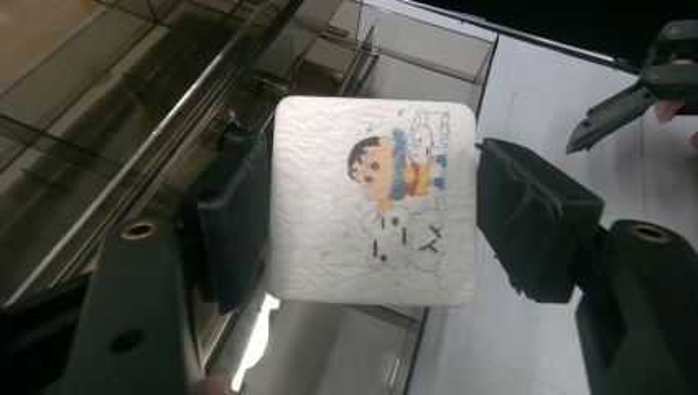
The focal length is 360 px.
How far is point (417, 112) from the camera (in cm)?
9.4
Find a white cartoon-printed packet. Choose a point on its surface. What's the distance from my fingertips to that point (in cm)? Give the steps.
Where the fingertips would meet: at (364, 182), depth ≈ 10.8 cm
White cartoon-printed packet: at (374, 201), depth ≈ 9.2 cm
Ahead = object depth − fingertip depth = 9.2 − 10.8 = -1.6 cm
Right of the fingertips ≈ 0.2 cm
Down from the fingertips ≈ 0.6 cm
Total distance = √(ahead² + right² + down²) = √((-1.6)² + 0.2² + 0.6²) = 1.7 cm
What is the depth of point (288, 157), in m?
0.10
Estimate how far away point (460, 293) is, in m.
0.09
